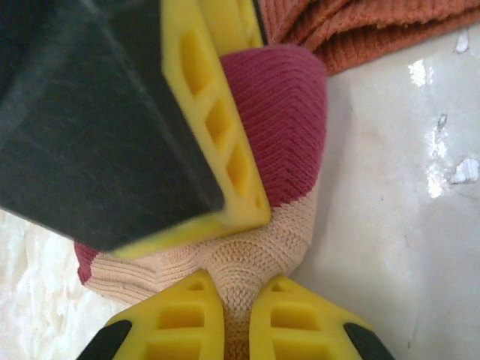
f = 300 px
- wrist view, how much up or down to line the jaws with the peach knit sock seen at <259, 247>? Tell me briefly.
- That's 2 centimeters up, gripper frame.
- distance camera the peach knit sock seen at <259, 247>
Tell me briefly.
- I'd say 8 centimeters.
